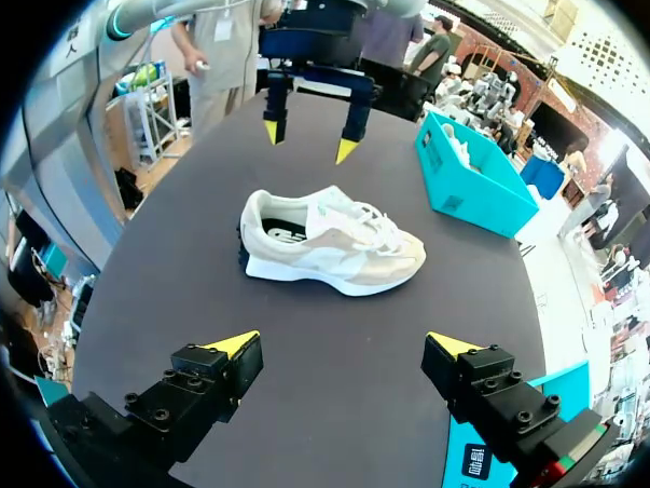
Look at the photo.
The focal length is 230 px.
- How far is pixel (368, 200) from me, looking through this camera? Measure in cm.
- 47 cm
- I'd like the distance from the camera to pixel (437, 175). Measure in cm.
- 50 cm
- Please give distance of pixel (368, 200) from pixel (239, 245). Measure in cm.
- 27 cm
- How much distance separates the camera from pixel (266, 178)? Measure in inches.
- 18 in
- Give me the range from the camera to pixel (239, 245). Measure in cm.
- 36 cm
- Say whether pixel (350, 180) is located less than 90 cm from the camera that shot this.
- Yes
